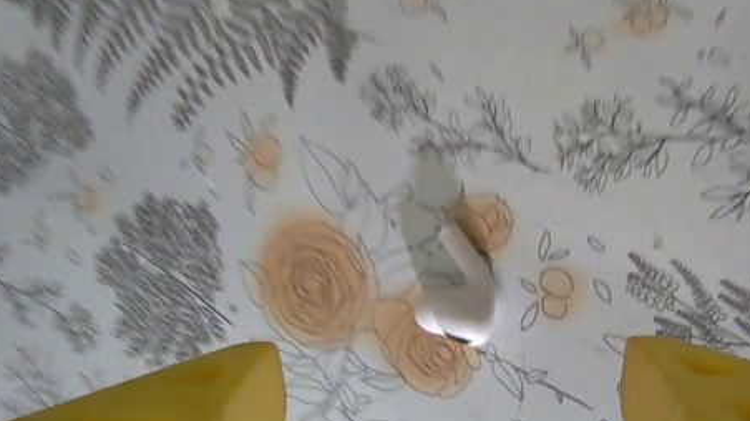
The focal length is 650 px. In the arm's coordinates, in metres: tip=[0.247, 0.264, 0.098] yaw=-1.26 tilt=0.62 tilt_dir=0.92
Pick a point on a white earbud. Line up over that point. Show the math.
White earbud: at (458, 312)
Spot straight below the gripper: (570, 275)
Error right in the image ≈ -0.027 m
Error up in the image ≈ -0.009 m
Image right, in the arm's axes = (cos(yaw), sin(yaw)) = (cos(-1.26), sin(-1.26)) = (0.306, -0.952)
Image up, in the arm's axes = (-sin(yaw), cos(yaw)) = (0.952, 0.306)
Move = error right · image right + error up · image up = -0.027 · (0.306, -0.952) + (-0.009) · (0.952, 0.306) = (-0.017, 0.023) m
Goal = tip + move = (0.247, 0.264) + (-0.017, 0.023) = (0.230, 0.287) m
Length of the move = √((-0.017)² + 0.023²) = 0.029 m
Lined up before the move (within 0.02 m)? 0.029 ≥ 0.02, so no
